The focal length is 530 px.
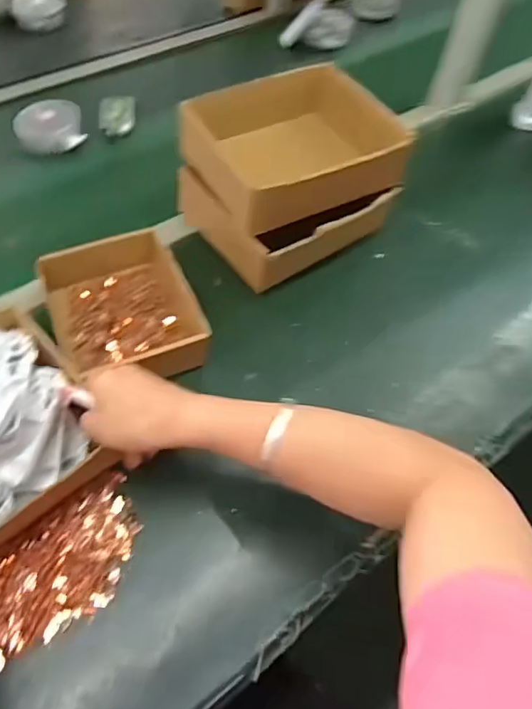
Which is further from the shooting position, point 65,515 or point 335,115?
point 335,115

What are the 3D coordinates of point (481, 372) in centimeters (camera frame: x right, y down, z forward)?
(22.2, 1.6, 59.8)

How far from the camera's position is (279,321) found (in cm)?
60.5

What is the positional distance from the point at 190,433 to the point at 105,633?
205 millimetres

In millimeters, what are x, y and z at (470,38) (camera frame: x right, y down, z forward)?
(300, -469, 791)

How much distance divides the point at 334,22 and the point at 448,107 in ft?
1.03

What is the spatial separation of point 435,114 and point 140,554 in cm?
76.2

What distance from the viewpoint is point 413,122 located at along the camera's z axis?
0.87 meters

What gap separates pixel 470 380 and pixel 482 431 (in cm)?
6.1

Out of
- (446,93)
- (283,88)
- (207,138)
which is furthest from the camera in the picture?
(446,93)

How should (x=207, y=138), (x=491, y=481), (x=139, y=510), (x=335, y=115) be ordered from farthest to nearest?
(x=335, y=115) > (x=207, y=138) > (x=139, y=510) > (x=491, y=481)

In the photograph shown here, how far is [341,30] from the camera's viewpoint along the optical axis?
1.00 metres

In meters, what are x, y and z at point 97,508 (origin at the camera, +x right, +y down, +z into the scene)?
(-0.147, 0.132, 0.462)

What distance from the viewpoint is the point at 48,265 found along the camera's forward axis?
0.53 m

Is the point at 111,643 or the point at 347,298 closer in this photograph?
the point at 111,643

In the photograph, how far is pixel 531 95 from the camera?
2.832 feet

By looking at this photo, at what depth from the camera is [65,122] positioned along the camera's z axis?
708 millimetres

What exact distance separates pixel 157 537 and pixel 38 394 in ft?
0.57

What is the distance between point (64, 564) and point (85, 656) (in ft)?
0.27

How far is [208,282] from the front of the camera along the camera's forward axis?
2.013 ft

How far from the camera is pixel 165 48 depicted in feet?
3.24

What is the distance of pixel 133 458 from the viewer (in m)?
0.46
